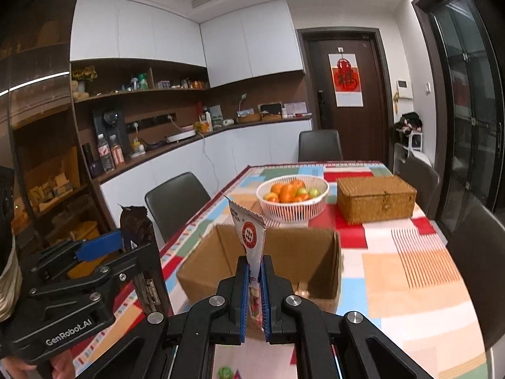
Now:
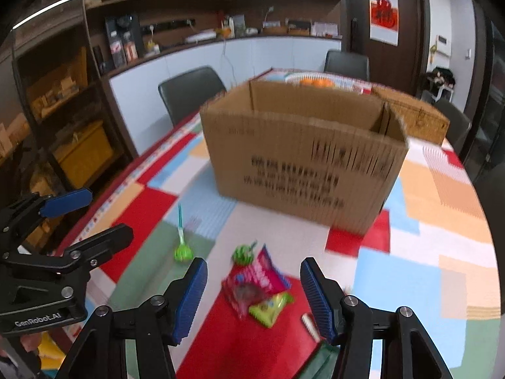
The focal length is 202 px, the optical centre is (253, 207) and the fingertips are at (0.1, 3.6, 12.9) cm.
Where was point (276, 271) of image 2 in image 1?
out of view
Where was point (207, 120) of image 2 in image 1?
[183, 282]
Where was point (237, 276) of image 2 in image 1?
out of view
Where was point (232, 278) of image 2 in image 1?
out of view
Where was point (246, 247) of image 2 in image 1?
[226, 368]
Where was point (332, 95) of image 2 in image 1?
[288, 234]
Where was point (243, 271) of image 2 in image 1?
out of view
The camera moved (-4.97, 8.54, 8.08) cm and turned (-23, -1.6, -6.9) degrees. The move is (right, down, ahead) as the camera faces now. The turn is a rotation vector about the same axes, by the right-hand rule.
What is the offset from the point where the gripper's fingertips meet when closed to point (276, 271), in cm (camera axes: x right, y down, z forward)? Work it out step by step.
Same point in image 1: out of view, so can't triangulate
Depth ≈ 19.2 cm
Right of the camera ≈ 2.2 cm
Down from the camera ≈ 6.4 cm
Offset = (right, down, depth) − fingertips = (2.2, 6.4, 19.2) − (0.1, 3.6, 12.9) = (2.1, 2.8, 6.3) cm
Would closing now pinch that exact spot? no
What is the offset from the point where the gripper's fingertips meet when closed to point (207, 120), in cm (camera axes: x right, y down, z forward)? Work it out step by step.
Same point in image 1: (183, 282)
Lens distortion: too large to triangulate
Depth ≈ 21.5 cm
Right of the camera ≈ -5.4 cm
Down from the camera ≈ -10.1 cm
Offset = (right, down, depth) − fingertips = (-5.4, -10.1, 21.5) − (0.1, 3.6, 12.9) = (-5.5, -13.7, 8.6) cm
Would closing now pinch that exact spot? no
